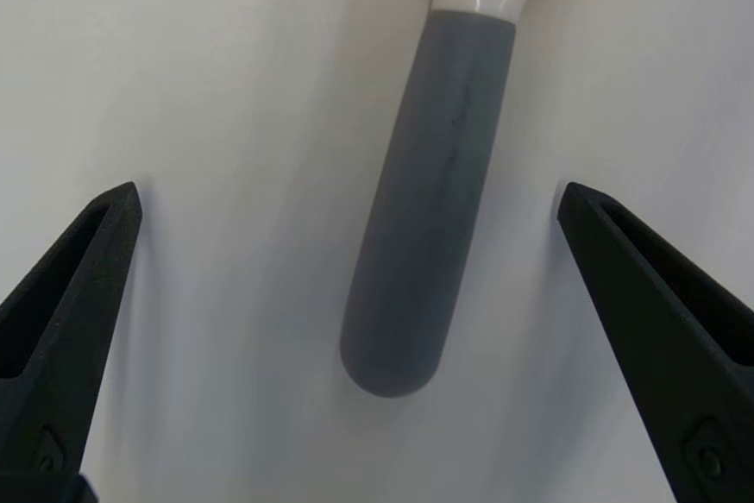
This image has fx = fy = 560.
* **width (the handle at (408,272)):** 0.021 meters
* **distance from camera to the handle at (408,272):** 0.115 meters
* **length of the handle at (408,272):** 0.082 meters
